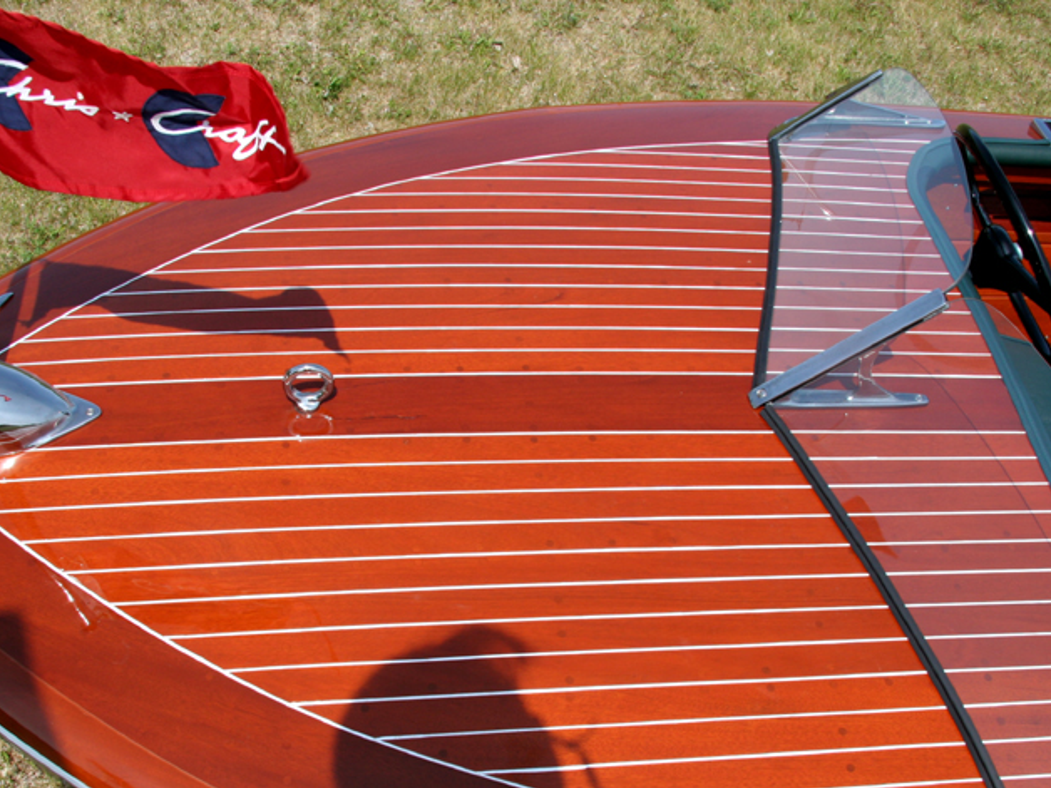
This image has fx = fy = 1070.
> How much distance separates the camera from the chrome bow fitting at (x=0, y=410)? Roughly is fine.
I'd estimate 132 centimeters.
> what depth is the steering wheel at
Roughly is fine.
Maybe 159 centimeters.
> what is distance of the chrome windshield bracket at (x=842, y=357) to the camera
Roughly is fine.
143 centimeters from the camera.
